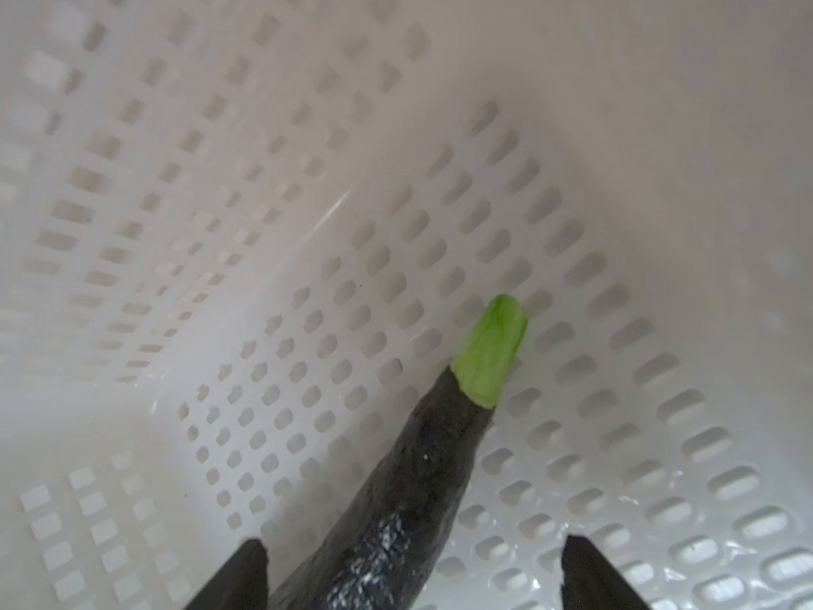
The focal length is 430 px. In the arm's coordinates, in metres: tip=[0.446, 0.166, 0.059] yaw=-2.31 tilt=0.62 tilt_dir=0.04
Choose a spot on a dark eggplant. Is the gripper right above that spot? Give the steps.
Dark eggplant: at (404, 475)
Where the gripper would land: (447, 519)
Gap right in the image ~ -0.011 m
Gap up in the image ~ 0.010 m
Image right, in the arm's axes = (cos(yaw), sin(yaw)) = (cos(-2.31), sin(-2.31)) = (-0.674, -0.739)
Image up, in the arm's axes = (-sin(yaw), cos(yaw)) = (0.739, -0.674)
Move = gap right * image right + gap up * image up = -0.011 * (-0.674, -0.739) + 0.010 * (0.739, -0.674) = (0.015, 0.001) m
Goal = tip + move = (0.446, 0.166) + (0.015, 0.001) = (0.461, 0.167) m
Length of the move = sqrt(0.015**2 + 0.001**2) = 0.015 m
Lined up (within 0.02 m)? 0.015 < 0.02, so yes
